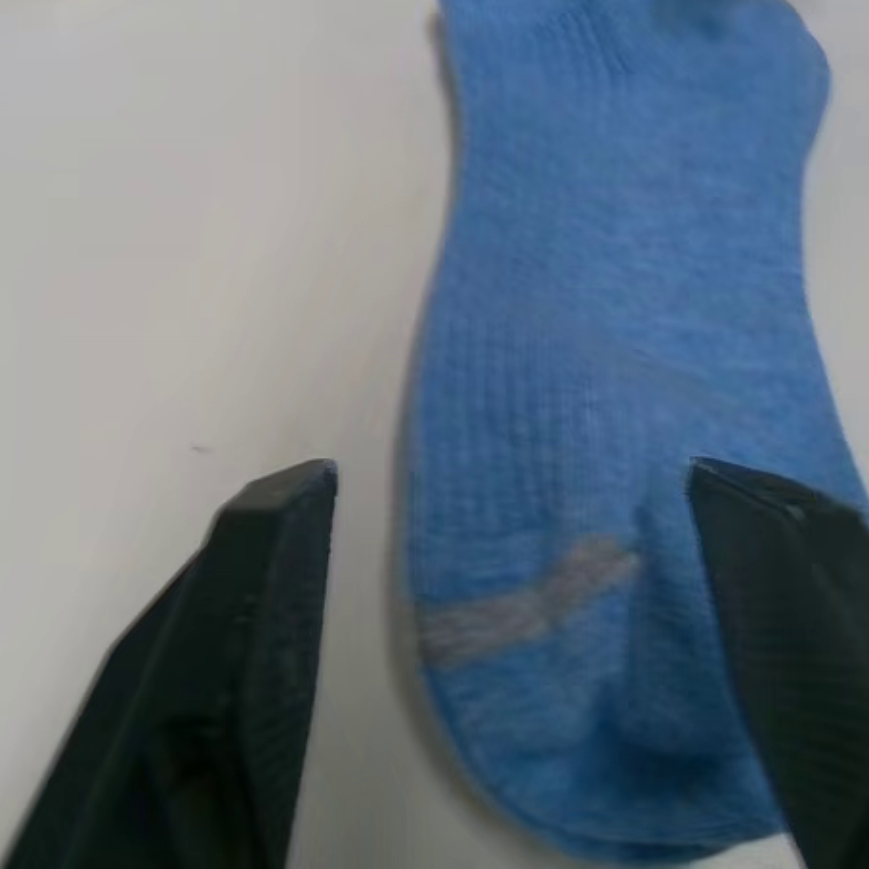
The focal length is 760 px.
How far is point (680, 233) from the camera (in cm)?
15.4
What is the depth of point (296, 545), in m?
0.079
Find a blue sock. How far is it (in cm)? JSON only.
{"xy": [617, 329], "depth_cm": 13.9}
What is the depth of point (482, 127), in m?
0.168
